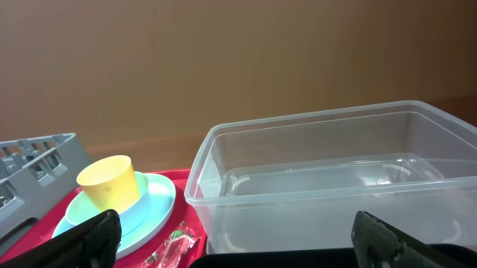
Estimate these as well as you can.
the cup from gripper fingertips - 28.9 centimetres
